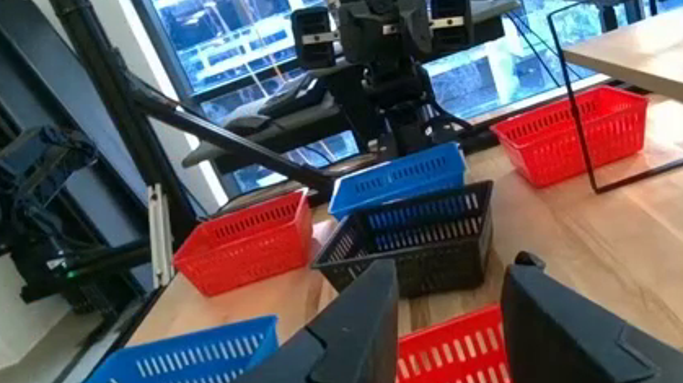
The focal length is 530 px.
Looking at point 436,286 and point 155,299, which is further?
point 155,299

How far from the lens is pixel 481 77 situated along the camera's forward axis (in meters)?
2.930

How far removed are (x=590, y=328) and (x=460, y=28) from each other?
0.551 metres

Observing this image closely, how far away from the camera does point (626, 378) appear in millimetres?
58

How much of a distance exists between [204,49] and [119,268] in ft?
9.081

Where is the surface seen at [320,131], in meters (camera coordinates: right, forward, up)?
(-0.045, 1.252, 0.141)

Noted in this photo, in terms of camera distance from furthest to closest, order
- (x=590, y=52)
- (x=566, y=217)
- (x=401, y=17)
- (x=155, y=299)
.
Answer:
(x=155, y=299) > (x=401, y=17) > (x=566, y=217) > (x=590, y=52)

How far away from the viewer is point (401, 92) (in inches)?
27.98

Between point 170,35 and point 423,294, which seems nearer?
point 423,294

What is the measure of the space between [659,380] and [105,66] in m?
0.783

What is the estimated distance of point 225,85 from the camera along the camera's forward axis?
3.423 meters

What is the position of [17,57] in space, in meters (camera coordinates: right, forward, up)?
(-1.235, 2.165, 0.514)

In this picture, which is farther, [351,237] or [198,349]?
[351,237]

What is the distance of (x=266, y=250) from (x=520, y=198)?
287mm

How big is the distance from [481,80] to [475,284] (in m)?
2.691

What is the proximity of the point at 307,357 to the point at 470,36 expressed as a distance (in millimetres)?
562

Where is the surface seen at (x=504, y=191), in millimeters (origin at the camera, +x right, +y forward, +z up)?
(184, 578, 0)

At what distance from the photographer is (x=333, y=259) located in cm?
50.0

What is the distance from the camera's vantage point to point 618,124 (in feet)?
1.702

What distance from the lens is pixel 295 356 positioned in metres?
0.066

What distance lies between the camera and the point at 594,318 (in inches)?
2.89

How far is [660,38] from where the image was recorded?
36.4 centimetres

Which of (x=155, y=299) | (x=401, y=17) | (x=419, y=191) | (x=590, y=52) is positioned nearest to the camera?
(x=590, y=52)
